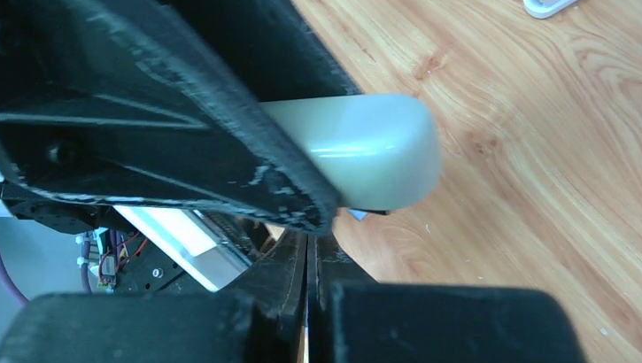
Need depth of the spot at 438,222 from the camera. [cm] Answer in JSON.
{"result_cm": 30.4}

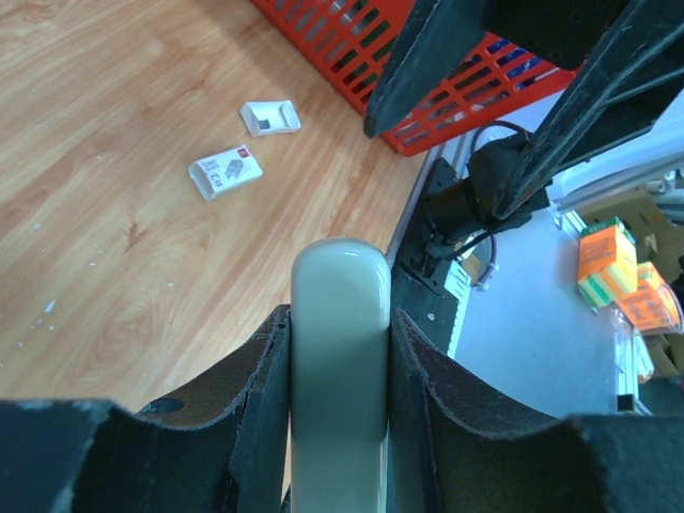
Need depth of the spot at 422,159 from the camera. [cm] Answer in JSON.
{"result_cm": 61.0}

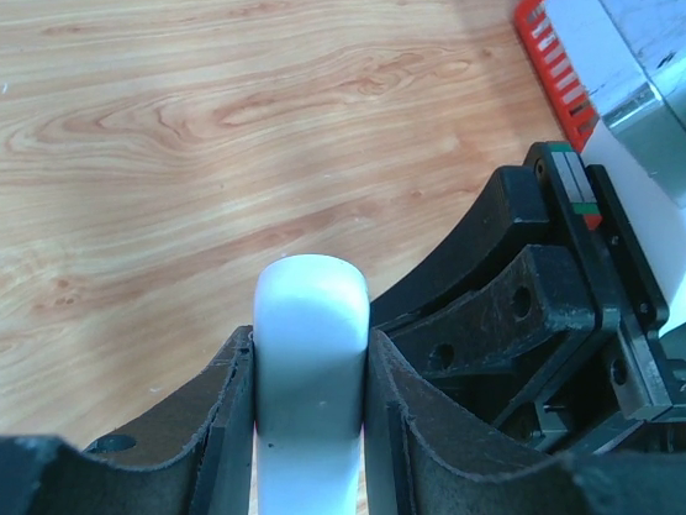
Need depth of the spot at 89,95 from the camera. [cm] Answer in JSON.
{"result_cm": 34.7}

